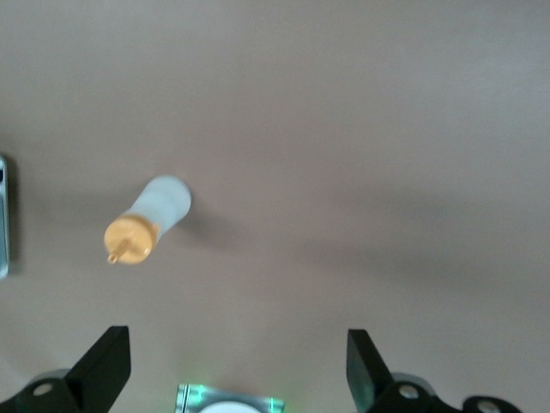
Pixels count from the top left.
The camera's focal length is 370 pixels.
**Question:** the depth at pixel (356, 151)? No need to be exact.
**Answer:** around 53 cm

**Question:** Quick one: depth of pixel (202, 367)? No need to be exact.
**Answer:** around 65 cm

**Question:** What distance is there between pixel (62, 409) and pixel (223, 337)? No need to be exact.
**Answer:** around 56 cm

